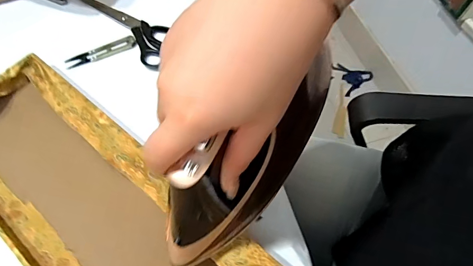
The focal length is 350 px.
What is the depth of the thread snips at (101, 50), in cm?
49.4
